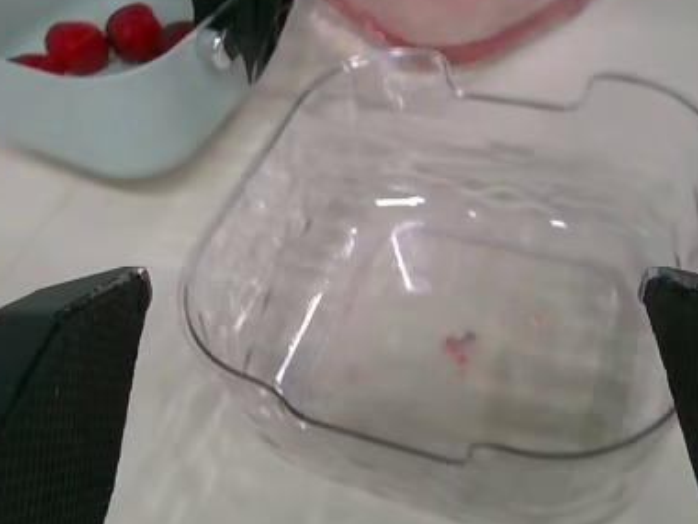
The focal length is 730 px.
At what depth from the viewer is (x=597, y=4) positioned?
41.0 centimetres

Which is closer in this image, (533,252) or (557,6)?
(533,252)

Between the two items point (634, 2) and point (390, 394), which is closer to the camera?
point (390, 394)

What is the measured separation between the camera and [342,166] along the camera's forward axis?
337 millimetres

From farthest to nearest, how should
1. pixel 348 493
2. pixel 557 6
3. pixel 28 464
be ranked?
pixel 557 6 > pixel 348 493 > pixel 28 464

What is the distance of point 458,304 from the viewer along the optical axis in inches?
11.59

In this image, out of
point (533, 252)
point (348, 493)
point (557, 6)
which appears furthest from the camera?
point (557, 6)

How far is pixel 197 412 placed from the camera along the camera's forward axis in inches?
10.82

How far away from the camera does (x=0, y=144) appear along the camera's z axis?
0.41m

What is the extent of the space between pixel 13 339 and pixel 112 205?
305 millimetres

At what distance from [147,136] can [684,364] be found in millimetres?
280

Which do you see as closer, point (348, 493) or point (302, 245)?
point (348, 493)

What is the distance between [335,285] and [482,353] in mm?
68

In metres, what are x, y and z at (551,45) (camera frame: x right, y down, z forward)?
(0.110, -0.118, 0.391)

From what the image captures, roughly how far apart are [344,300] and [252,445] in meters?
0.07

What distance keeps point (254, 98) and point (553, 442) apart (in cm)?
24.2

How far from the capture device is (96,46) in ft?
1.29

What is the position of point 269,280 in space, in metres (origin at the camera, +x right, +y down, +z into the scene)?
(-0.032, 0.007, 0.294)

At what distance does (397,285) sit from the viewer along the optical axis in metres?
0.30

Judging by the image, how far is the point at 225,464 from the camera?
0.858 ft

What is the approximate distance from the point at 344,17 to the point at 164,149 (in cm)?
15.3

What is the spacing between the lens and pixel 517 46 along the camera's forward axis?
1.286 feet

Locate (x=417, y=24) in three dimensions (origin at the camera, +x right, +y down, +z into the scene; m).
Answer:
(0.038, -0.132, 0.398)
